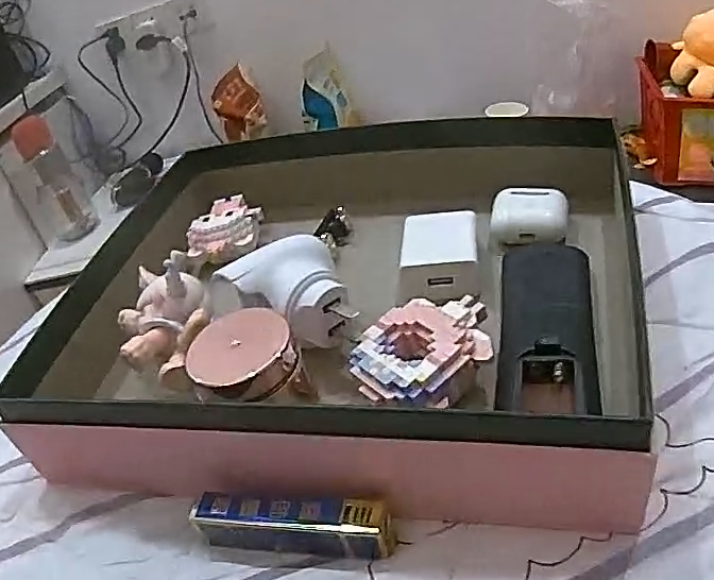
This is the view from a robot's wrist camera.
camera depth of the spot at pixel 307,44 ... 1200 mm
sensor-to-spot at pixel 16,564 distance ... 260 mm
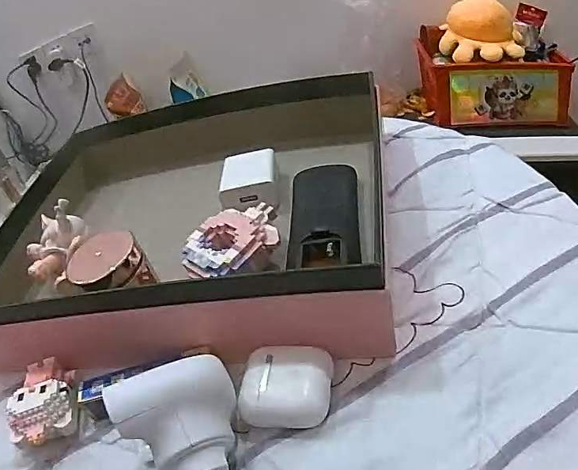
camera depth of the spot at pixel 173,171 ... 432 mm
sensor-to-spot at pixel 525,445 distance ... 176 mm
